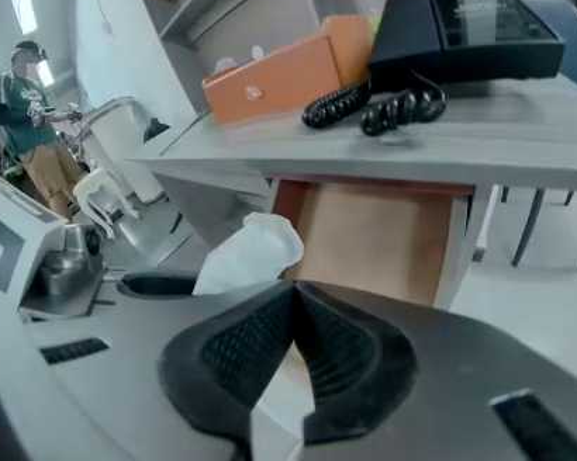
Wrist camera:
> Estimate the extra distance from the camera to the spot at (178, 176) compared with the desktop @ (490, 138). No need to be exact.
405 millimeters.
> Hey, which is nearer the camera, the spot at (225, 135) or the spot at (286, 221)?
The spot at (286, 221).
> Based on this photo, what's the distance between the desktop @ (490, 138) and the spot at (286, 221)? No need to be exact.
123 millimeters.
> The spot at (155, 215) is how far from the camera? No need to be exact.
1253 millimeters.
